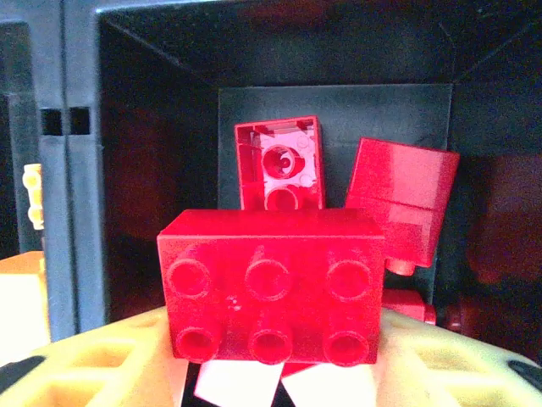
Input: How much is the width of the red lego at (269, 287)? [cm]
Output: About 4.7 centimeters.
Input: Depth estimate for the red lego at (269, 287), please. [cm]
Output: Roughly 7.0 centimeters.
